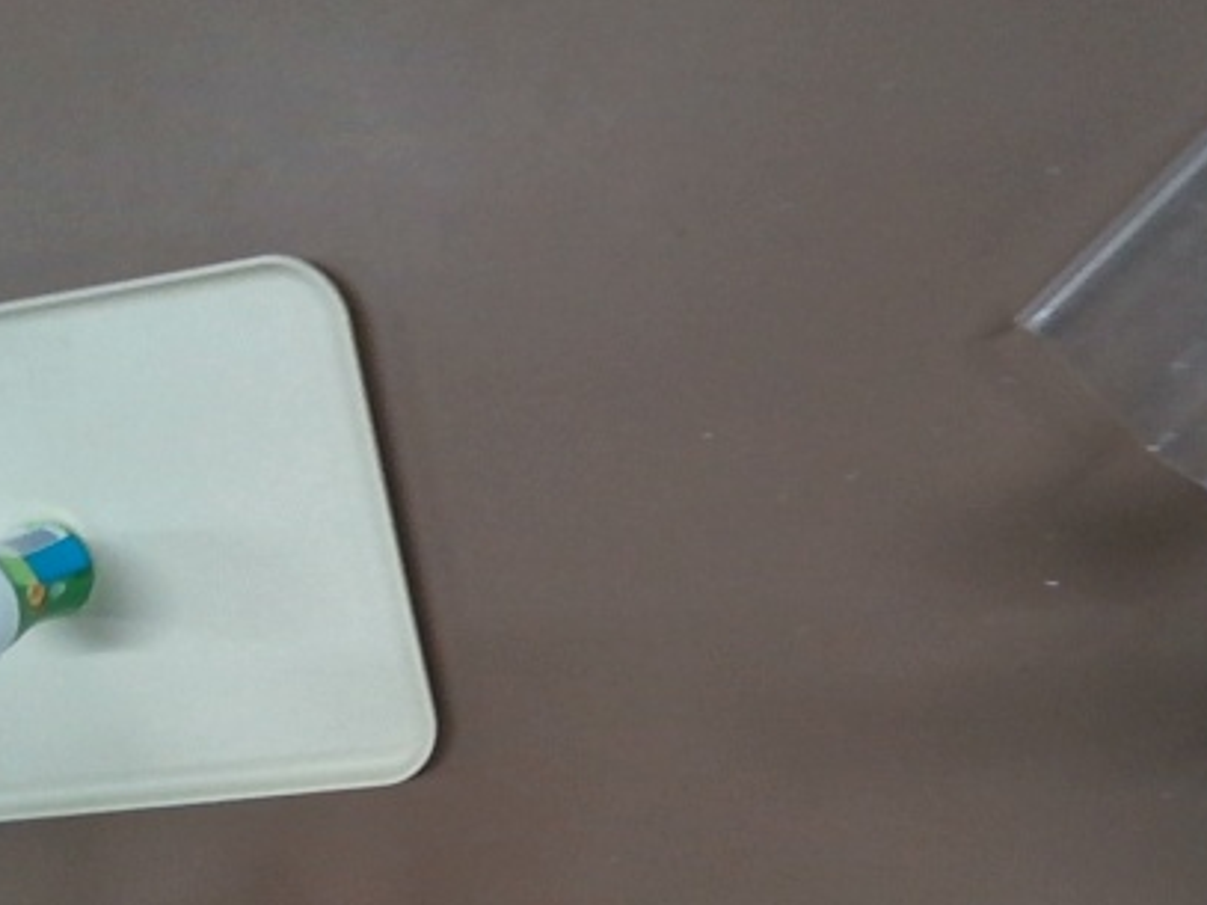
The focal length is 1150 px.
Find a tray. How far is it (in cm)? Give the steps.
Pixel: (250, 624)
Edge pixels: (6, 304), (96, 810)
Size in the image = sqrt((96 - 6)**2 + (810 - 304)**2) = 514 px
Physical size ~ 27.0 cm
Depth = focal length * physical size / size in the image = 1150 * 27.0 / 514 = 60.4 cm
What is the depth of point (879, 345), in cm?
51.2
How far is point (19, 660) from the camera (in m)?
0.606
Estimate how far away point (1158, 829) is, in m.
0.560
